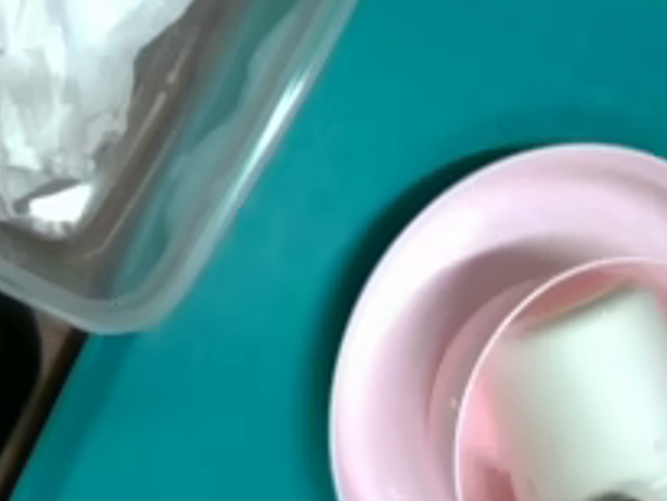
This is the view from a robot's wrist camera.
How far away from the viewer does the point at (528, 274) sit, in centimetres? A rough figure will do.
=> Approximately 39 centimetres
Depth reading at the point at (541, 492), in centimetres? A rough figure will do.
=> Approximately 34 centimetres
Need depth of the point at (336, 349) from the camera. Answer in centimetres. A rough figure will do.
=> Approximately 37 centimetres
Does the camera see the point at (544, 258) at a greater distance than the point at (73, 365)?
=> Yes
